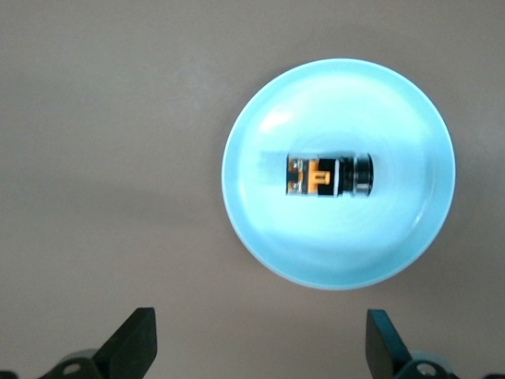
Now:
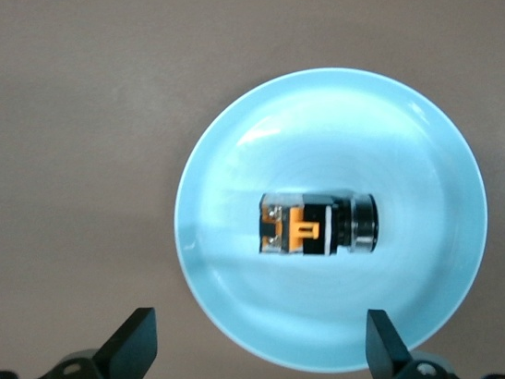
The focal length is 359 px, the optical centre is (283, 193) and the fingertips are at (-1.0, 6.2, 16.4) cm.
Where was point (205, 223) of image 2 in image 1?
[244, 175]
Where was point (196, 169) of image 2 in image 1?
[238, 134]
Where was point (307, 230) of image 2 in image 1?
[321, 178]
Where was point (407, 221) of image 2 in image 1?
[396, 175]
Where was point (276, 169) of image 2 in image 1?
[298, 135]
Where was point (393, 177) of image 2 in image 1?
[386, 142]
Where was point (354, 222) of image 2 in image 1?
[356, 173]
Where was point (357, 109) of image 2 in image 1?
[360, 90]
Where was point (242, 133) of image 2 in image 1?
[272, 107]
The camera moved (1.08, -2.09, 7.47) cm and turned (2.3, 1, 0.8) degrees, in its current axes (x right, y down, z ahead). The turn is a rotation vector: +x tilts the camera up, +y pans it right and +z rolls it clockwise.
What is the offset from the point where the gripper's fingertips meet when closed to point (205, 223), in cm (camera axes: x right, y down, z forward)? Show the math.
In image 1: (244, 175)
Lens distortion: small
Without the rotation = (244, 175) rotated by (-2.3, -1, -0.8) degrees = (238, 190)
Shift in x = 238 - 205 = 33 px
Pixels from centre = 238 - 283 = -45 px
Depth = (focal length * move right - pixels from centre * move ahead) / shift = (359 * 1.08 - (-45) * 7.47) / 33 = (387.72 - (-336.15)) / 33 = 723.87 / 33 = 21.9 cm
Right of the camera = (x - centre x) * depth / focal length = (205 - 283) * 21.9 / 359 = -4.8 cm
Down from the camera = (y - centre y) * depth / focal length = (223 - 193) * 21.9 / 359 = 1.8 cm
From the fingertips = (right, down, depth) - fingertips = (-4.8, 1.8, 21.9) - (-1.0, 6.2, 16.4) = (-3.8, -4.4, 5.5) cm
Between the fingers? no
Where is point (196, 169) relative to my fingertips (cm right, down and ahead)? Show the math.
In image 1: (238, 134)
Lens distortion: small
Without the rotation = (238, 134) rotated by (-2.3, -1, -0.8) degrees = (231, 149)
Shift in x = 231 - 196 = 35 px
Pixels from centre = 231 - 283 = -52 px
Depth = (focal length * move right - pixels from centre * move ahead) / shift = (359 * 1.08 - (-52) * 7.47) / 35 = (387.72 - (-388.44)) / 35 = 776.16 / 35 = 22.2 cm
Right of the camera = (x - centre x) * depth / focal length = (196 - 283) * 22.2 / 359 = -5.4 cm
Down from the camera = (y - centre y) * depth / focal length = (169 - 193) * 22.2 / 359 = -1.5 cm
From the fingertips = (right, down, depth) - fingertips = (-5.4, -1.5, 22.2) - (-1.0, 6.2, 16.4) = (-4.4, -7.7, 5.8) cm
Between the fingers? no
